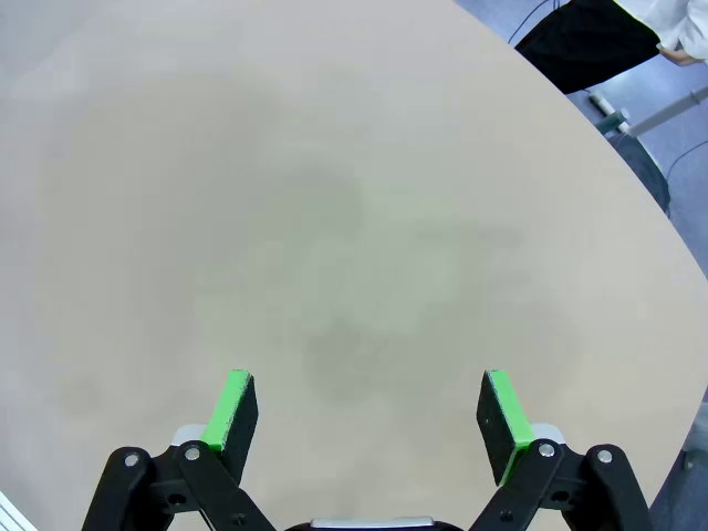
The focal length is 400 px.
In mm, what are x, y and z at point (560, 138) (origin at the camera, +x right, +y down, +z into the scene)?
(185, -123, 315)

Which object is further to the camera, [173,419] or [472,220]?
[472,220]

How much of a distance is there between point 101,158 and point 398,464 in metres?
0.306

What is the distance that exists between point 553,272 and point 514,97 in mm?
157

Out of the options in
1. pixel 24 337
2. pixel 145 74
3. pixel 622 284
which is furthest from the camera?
pixel 622 284

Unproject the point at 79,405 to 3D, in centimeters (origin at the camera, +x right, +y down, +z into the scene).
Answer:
(-19.3, 9.1, 22.2)

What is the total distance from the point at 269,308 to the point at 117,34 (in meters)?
0.271

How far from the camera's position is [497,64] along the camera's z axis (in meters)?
0.312

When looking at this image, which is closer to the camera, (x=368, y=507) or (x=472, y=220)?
(x=368, y=507)

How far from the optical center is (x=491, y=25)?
140.5 centimetres

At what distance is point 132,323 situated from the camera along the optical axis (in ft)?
0.775

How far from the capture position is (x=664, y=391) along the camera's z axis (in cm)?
30.7

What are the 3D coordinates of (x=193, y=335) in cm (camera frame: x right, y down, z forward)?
(-10.5, 3.9, 24.3)

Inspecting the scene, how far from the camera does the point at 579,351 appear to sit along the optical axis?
0.955ft

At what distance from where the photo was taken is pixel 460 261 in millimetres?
281

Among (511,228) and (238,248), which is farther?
(511,228)

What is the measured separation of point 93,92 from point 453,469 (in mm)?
401

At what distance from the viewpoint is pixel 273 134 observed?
0.268 m

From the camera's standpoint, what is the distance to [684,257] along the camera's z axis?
334 mm

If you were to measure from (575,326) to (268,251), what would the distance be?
248 mm

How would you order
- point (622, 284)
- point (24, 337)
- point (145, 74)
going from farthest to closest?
point (622, 284)
point (145, 74)
point (24, 337)

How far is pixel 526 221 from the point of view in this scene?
0.295 meters

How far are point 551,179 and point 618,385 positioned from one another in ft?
0.637
